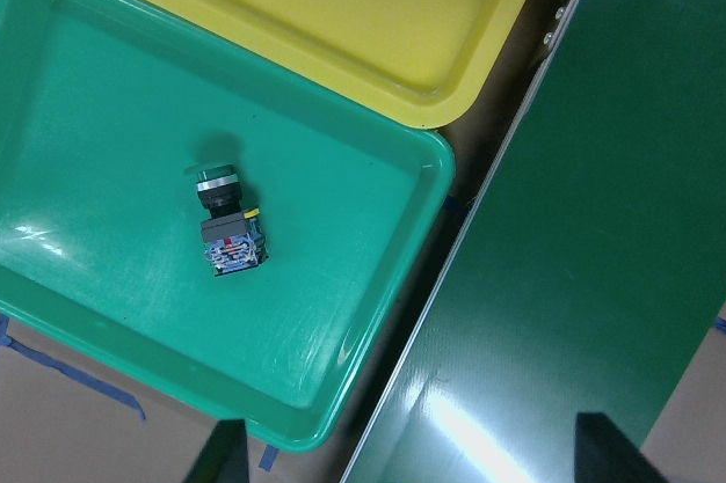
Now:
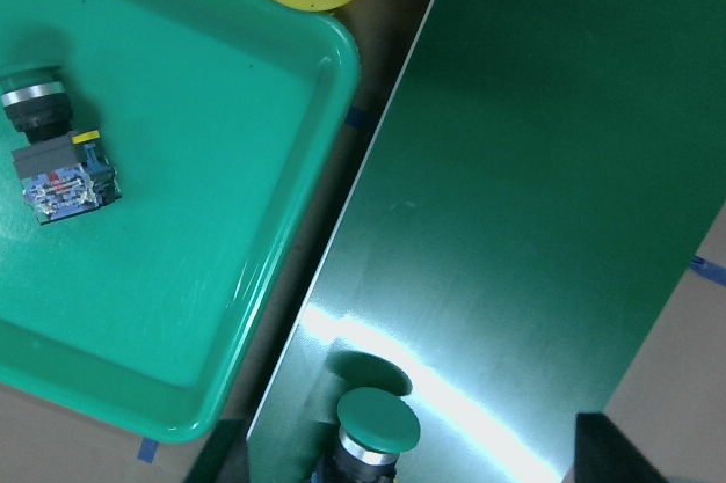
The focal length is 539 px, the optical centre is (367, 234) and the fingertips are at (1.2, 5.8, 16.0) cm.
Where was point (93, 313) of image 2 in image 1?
[239, 345]
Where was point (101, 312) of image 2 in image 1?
[245, 345]
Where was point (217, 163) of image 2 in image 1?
[340, 235]
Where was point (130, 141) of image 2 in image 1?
[279, 217]
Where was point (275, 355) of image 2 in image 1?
[376, 393]
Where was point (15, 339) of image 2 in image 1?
[181, 363]
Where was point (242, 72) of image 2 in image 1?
[364, 168]
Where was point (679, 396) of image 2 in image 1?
[711, 445]
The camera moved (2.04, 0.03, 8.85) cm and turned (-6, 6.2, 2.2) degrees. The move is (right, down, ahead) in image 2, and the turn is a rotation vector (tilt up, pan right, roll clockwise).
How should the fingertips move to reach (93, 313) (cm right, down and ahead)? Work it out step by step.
Same point in image 1: (239, 345)
Lens distortion: small
Without the rotation = (239, 345) rotated by (6, -6.2, -2.2) degrees = (182, 296)
Disparity in x = 182 − 93 = 89 px
Pixels from centre = 182 − 367 = -185 px
Depth = (focal length × move right − pixels from centre × move ahead) ÷ disparity = (539 × 2.04 − (-185) × 8.85) ÷ 89 = (1099.56 − (-1637.25)) ÷ 89 = 2736.81 ÷ 89 = 30.8 cm
Right of the camera = (x − centre x) × depth ÷ focal length = (93 − 367) × 30.8 ÷ 539 = -15.7 cm
Down from the camera = (y − centre y) × depth ÷ focal length = (313 − 234) × 30.8 ÷ 539 = 4.5 cm
Offset = (right, down, depth) − fingertips = (-15.7, 4.5, 30.8) − (1.2, 5.8, 16.0) = (-16.9, -1.3, 14.8) cm
Would the fingertips close on that exact spot? no
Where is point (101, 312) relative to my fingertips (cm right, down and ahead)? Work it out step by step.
Same point in image 1: (245, 345)
Lens distortion: small
Without the rotation = (245, 345) rotated by (6, -6.2, -2.2) degrees = (188, 295)
Disparity in x = 188 − 101 = 87 px
Pixels from centre = 188 − 367 = -179 px
Depth = (focal length × move right − pixels from centre × move ahead) ÷ disparity = (539 × 2.04 − (-179) × 8.85) ÷ 87 = (1099.56 − (-1584.15)) ÷ 87 = 2683.71 ÷ 87 = 30.8 cm
Right of the camera = (x − centre x) × depth ÷ focal length = (101 − 367) × 30.8 ÷ 539 = -15.2 cm
Down from the camera = (y − centre y) × depth ÷ focal length = (312 − 234) × 30.8 ÷ 539 = 4.5 cm
Offset = (right, down, depth) − fingertips = (-15.2, 4.5, 30.8) − (1.2, 5.8, 16.0) = (-16.4, -1.3, 14.8) cm
Would the fingertips close on that exact spot? no
